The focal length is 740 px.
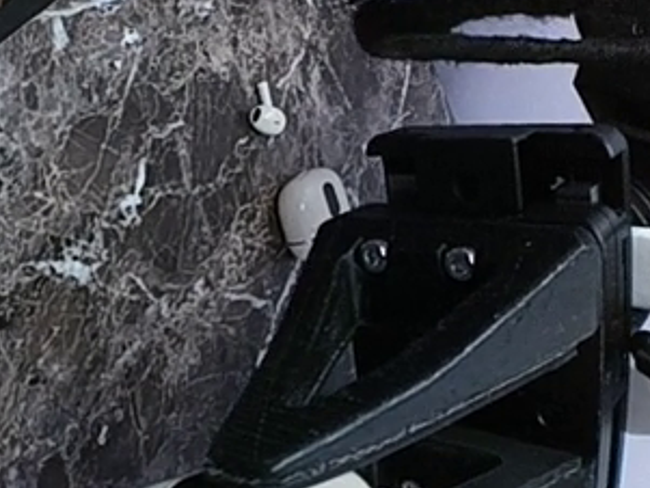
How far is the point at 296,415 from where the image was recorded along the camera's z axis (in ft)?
0.386

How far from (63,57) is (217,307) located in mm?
133

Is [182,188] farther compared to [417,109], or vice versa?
[417,109]

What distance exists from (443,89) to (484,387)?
22.41 inches

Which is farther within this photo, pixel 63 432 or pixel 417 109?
pixel 417 109

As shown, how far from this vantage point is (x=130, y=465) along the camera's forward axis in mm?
278

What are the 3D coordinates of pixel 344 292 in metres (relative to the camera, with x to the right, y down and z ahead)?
(0.004, 0.010, 0.158)

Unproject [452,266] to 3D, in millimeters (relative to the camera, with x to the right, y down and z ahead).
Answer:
(26, 4, 148)

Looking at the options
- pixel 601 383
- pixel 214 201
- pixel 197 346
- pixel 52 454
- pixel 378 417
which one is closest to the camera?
pixel 378 417

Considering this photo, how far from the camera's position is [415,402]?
0.120 m

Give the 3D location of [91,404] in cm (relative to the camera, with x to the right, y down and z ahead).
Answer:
(-8.7, 6.0, 26.4)

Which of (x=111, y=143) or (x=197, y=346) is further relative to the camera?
(x=197, y=346)

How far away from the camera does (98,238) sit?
0.907ft

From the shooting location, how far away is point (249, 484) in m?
0.108

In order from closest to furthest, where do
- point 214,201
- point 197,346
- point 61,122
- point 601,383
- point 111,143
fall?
point 601,383, point 61,122, point 111,143, point 197,346, point 214,201

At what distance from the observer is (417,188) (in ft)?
0.573

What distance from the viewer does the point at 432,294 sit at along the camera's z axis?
153 mm

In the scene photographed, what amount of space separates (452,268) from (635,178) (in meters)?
0.105

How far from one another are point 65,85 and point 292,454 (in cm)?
20.8

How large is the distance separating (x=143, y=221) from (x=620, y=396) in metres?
0.203

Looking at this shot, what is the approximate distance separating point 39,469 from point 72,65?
155mm

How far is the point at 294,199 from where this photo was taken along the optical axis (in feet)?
1.245

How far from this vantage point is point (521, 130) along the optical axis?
0.539 feet
